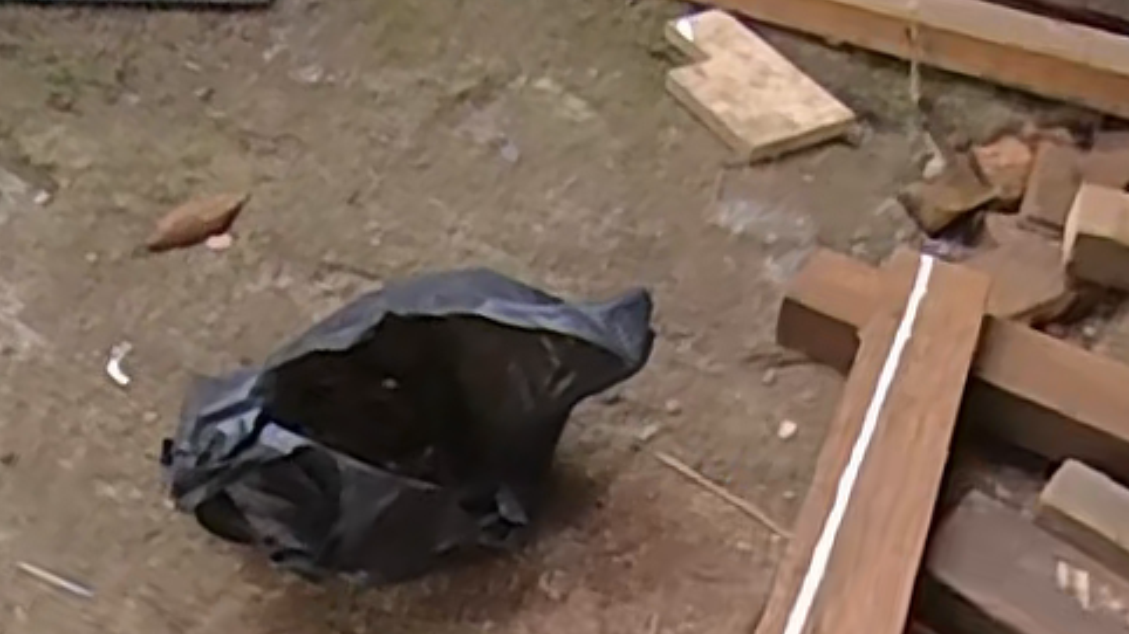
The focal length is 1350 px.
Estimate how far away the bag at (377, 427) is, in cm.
67.2
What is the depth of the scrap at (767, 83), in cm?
103.8
